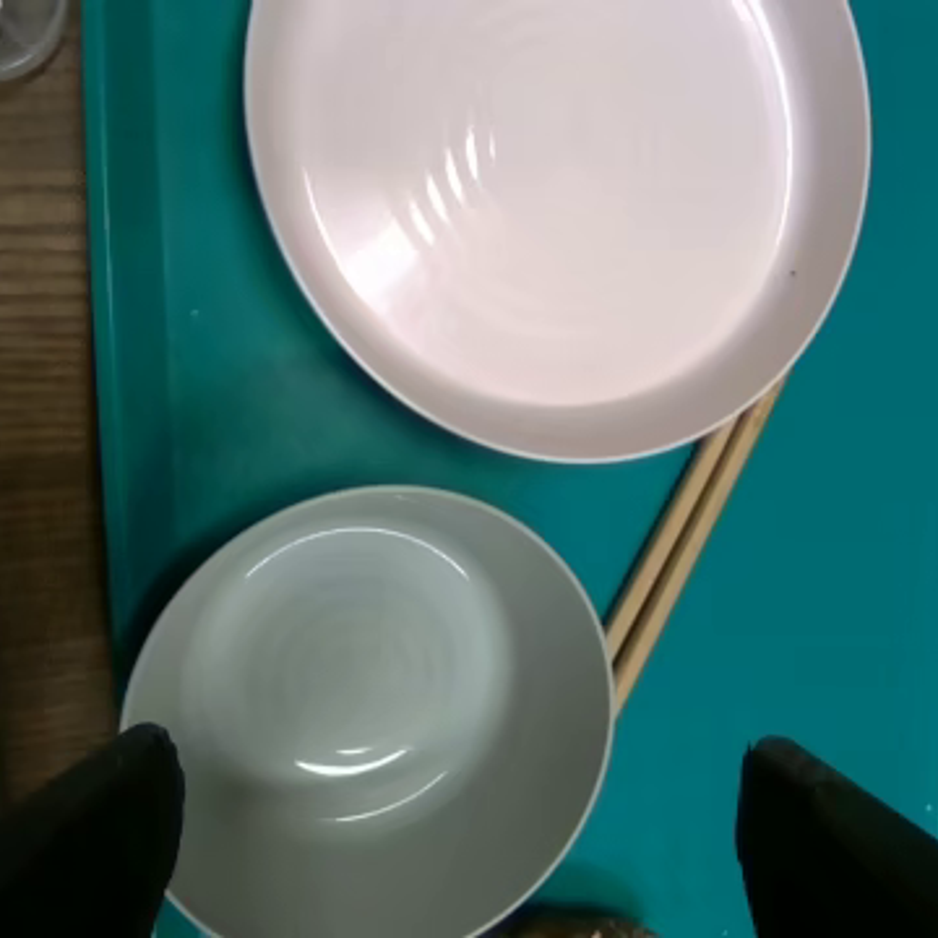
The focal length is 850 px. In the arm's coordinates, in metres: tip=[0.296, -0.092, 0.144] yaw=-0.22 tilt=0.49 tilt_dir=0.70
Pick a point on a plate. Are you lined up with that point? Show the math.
Plate: at (561, 170)
Spot straight below the gripper: (300, 558)
Offset right in the image ≈ 0.076 m
Offset up in the image ≈ 0.110 m
Image right, in the arm's axes = (cos(yaw), sin(yaw)) = (cos(-0.22), sin(-0.22)) = (0.976, -0.218)
Image up, in the arm's axes = (-sin(yaw), cos(yaw)) = (0.218, 0.976)
Move = offset right × image right + offset up × image up = 0.076 × (0.976, -0.218) + 0.110 × (0.218, 0.976) = (0.098, 0.091) m
Target = tip + move = (0.296, -0.092) + (0.098, 0.091) = (0.394, -0.001) m
Distance to move = √(0.098² + 0.091²) = 0.134 m
Lined up (within 0.02 m)? 0.134 ≥ 0.02, so no
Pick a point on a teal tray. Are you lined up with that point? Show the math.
Teal tray: at (835, 647)
Spot straight below the gripper: (300, 558)
Offset right in the image ≈ 0.187 m
Offset up in the image ≈ -0.041 m
Image right, in the arm's axes = (cos(yaw), sin(yaw)) = (cos(-0.22), sin(-0.22)) = (0.976, -0.218)
Image up, in the arm's axes = (-sin(yaw), cos(yaw)) = (0.218, 0.976)
Move = offset right × image right + offset up × image up = 0.187 × (0.976, -0.218) + (-0.041) × (0.218, 0.976) = (0.174, -0.081) m
Target = tip + move = (0.296, -0.092) + (0.174, -0.081) = (0.470, -0.173) m
Distance to move = √(0.174² + (-0.081)²) = 0.192 m
Lined up (within 0.02 m)? 0.192 ≥ 0.02, so no
